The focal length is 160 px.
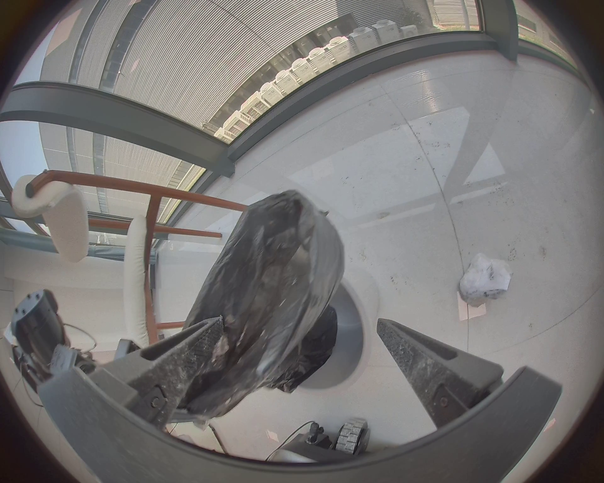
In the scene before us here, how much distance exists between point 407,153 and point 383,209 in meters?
0.173

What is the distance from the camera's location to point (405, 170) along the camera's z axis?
0.360m

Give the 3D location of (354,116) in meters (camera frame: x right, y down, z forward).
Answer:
(0.175, -0.423, 0.447)

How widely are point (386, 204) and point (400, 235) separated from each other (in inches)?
3.47

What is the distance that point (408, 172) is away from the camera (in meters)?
0.357

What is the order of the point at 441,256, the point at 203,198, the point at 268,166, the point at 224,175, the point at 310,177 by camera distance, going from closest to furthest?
the point at 441,256
the point at 203,198
the point at 310,177
the point at 268,166
the point at 224,175

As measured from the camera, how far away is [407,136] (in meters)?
0.356

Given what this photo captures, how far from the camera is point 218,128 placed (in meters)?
0.664

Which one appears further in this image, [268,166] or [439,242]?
[268,166]

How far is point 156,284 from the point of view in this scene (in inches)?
72.32

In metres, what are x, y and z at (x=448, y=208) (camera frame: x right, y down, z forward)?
(0.346, -0.083, 0.300)

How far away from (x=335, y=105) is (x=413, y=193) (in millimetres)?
444

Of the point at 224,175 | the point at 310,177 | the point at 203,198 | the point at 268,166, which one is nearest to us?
the point at 203,198

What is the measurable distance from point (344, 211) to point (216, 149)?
74.2cm

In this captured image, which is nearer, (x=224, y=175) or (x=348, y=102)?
(x=348, y=102)

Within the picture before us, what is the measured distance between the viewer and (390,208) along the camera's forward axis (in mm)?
381

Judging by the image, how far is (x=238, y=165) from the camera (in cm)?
79.3

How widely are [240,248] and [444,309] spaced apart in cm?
44.0

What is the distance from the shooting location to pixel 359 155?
43.6 centimetres

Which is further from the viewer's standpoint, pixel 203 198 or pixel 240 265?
pixel 203 198

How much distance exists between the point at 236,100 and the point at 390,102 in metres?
0.621

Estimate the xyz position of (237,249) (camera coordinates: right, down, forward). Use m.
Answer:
(-0.038, 0.004, 0.092)

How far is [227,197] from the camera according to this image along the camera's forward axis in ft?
2.691
